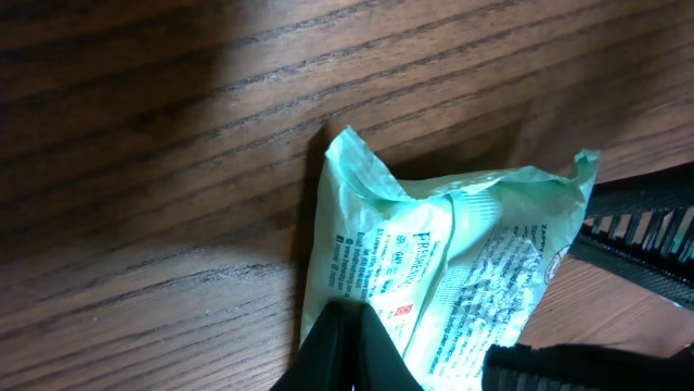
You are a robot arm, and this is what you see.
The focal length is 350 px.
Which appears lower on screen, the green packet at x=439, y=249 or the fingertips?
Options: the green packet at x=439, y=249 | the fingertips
the fingertips
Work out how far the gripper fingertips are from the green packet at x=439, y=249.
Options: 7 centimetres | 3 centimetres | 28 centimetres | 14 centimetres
3 centimetres
